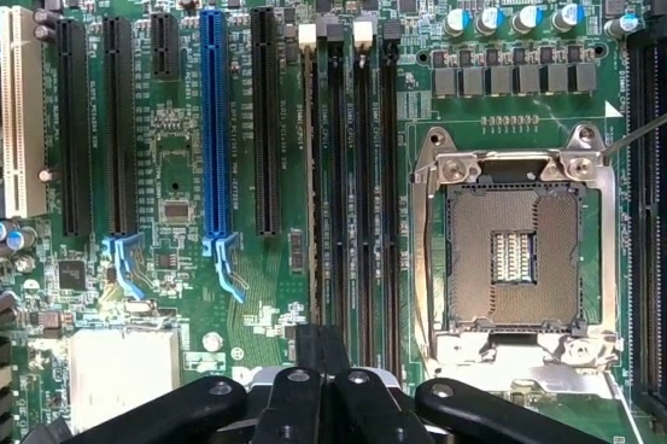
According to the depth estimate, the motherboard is 201 mm from the camera.
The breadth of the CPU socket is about 78 mm.
